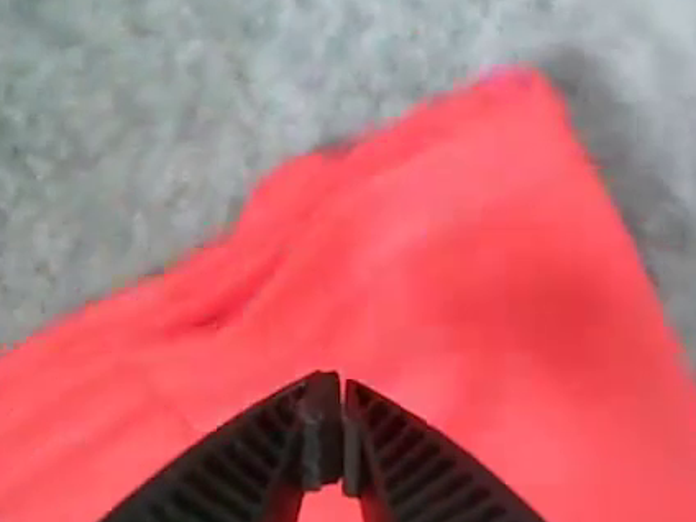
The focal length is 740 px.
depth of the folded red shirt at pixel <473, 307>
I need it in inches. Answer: 6.1 inches
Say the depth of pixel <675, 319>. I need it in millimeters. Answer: 163 millimeters
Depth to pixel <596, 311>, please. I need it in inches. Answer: 6.2 inches
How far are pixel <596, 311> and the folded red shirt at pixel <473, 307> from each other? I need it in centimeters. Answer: 2.7 centimeters
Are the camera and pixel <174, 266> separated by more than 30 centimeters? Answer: no
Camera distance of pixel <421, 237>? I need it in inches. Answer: 6.1 inches
